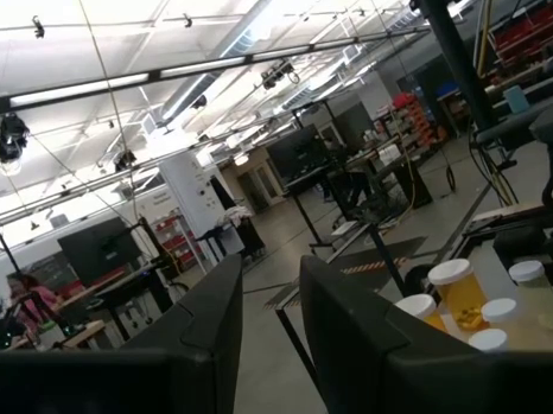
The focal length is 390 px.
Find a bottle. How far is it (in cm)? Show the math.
Position in the image: (469, 297)
Edge pixels: (447, 305), (479, 286)
Apparent size = √((479 - 447)² + (305 - 286)²) = 37 px
Real size ≈ 4.3 cm
Depth = focal length × real size / apparent size = 390 × 4.3 / 37 = 45.3 cm
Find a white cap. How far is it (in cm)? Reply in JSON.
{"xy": [453, 275], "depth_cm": 44.7}
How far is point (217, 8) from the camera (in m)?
3.603
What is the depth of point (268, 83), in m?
4.649
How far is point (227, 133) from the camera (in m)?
4.942
